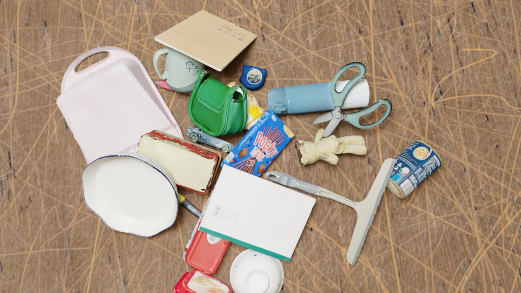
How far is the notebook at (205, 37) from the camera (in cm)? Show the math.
Opposite edges: (154, 38), (256, 35)
Actual size across the view ≈ 21.8 cm
Size in pixels = √((256 − 154)² + (38 − 35)²) = 102 px
Focal length ≈ 370 px
Distance = focal length × actual size ÷ size in pixels = 370 × 21.8 ÷ 102 = 79.1 cm
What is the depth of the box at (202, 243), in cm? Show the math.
Opposite edges: (211, 194), (183, 254)
Actual size across the view ≈ 14.3 cm
Size in pixels = √((211 − 183)² + (254 − 194)²) = 66 px
Distance = focal length × actual size ÷ size in pixels = 370 × 14.3 ÷ 66 = 80.2 cm
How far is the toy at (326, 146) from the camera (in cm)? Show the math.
Opposite edges: (295, 147), (365, 144)
Actual size across the view ≈ 15.3 cm
Size in pixels = √((365 − 295)² + (147 − 144)²) = 70 px
Distance = focal length × actual size ÷ size in pixels = 370 × 15.3 ÷ 70 = 80.9 cm
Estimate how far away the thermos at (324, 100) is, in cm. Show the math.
Opposite edges: (267, 102), (369, 92)
Actual size across the view ≈ 22.6 cm
Size in pixels = √((369 − 267)² + (102 − 92)²) = 102 px
Distance = focal length × actual size ÷ size in pixels = 370 × 22.6 ÷ 102 = 82.0 cm
